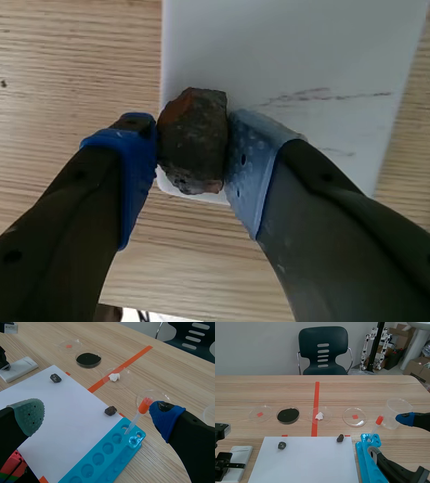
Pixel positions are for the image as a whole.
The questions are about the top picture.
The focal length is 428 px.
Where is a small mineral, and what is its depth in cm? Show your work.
Location: (192, 133)
Opposite edges: (157, 141), (227, 141)
Apparent size = 227 − 157 = 70 px
Real size ≈ 2.1 cm
Depth = focal length × real size / apparent size = 428 × 2.1 / 70 = 12.8 cm
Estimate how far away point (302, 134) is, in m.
0.11
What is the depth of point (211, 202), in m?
0.15
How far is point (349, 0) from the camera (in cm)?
9.4
